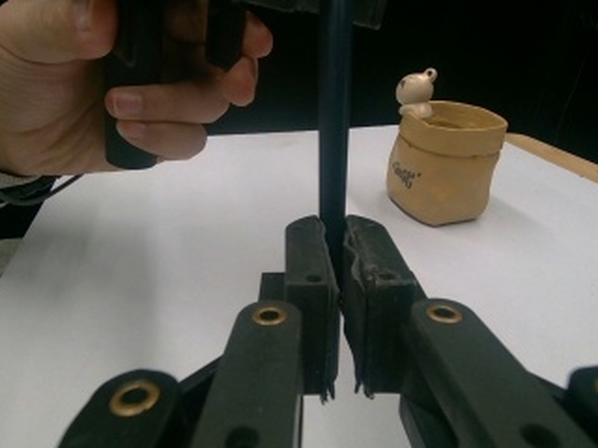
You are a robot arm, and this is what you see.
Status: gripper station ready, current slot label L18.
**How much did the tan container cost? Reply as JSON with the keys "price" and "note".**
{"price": null, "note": "The photo doesn't show what the container cost."}

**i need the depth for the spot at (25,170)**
approx. 207 mm

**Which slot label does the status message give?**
The current slot label is L18.

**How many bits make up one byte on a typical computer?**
Eight bits.

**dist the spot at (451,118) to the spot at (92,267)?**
approx. 288 mm

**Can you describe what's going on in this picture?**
A dark two-fingered gripper is closed around a thin dark rod above a white tabletop. A hand holds a black handle at the upper left, and a tan container with a small white figure on its rim stands to the right. The background is mostly black.

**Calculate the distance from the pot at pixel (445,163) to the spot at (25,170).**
approx. 257 mm

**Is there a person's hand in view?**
Yes, at the upper left.

